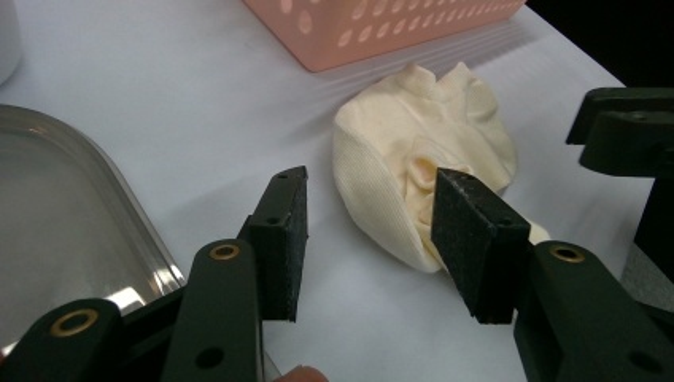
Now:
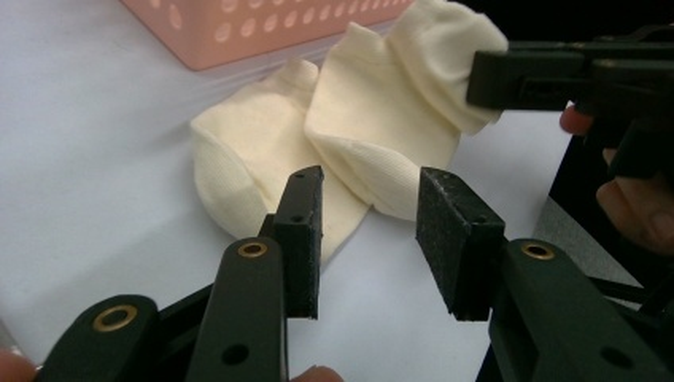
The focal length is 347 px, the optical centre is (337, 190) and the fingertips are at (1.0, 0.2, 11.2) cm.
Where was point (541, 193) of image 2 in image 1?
[627, 220]
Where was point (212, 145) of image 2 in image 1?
[357, 144]
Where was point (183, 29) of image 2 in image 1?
[310, 34]
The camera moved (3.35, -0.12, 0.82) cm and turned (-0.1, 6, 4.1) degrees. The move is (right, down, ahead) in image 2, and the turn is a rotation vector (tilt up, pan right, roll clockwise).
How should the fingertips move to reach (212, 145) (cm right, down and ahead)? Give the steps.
Same point in image 1: (357, 144)
Lens distortion: small
With the camera's turn undone = (357, 144) rotated by (0.1, -6, -4.1) degrees = (317, 143)
Parallax in x = 317 - 212 = 105 px
Pixels from centre = 317 - 337 = -20 px
Depth = (focal length × move right - pixels from centre × move ahead) / parallax = (347 × 3.35 - (-20) × 0.82) / 105 = (1162.45 - (-16.4)) / 105 = 1178.85 / 105 = 11.2 cm
Right of the camera = (x - centre x) × depth / focal length = (212 - 337) × 11.2 / 347 = -4.0 cm
Down from the camera = (y - centre y) × depth / focal length = (145 - 190) × 11.2 / 347 = -1.5 cm
Offset = (right, down, depth) - fingertips = (-4.0, -1.5, 11.2) - (1.0, 0.2, 11.2) = (-5.0, -1.7, 0.0) cm
Would closing now pinch that exact spot? no
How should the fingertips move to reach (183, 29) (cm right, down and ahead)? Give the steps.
Same point in image 1: (310, 34)
Lens distortion: small
With the camera's turn undone = (310, 34) rotated by (0.1, -6, -4.1) degrees = (262, 35)
Parallax in x = 262 - 183 = 79 px
Pixels from centre = 262 - 337 = -75 px
Depth = (focal length × move right - pixels from centre × move ahead) / parallax = (347 × 3.35 - (-75) × 0.82) / 79 = (1162.45 - (-61.5)) / 79 = 1223.95 / 79 = 15.5 cm
Right of the camera = (x - centre x) × depth / focal length = (183 - 337) × 15.5 / 347 = -6.9 cm
Down from the camera = (y - centre y) × depth / focal length = (29 - 190) × 15.5 / 347 = -7.2 cm
Offset = (right, down, depth) - fingertips = (-6.9, -7.2, 15.5) - (1.0, 0.2, 11.2) = (-7.9, -7.4, 4.3) cm
Would closing now pinch that exact spot? no
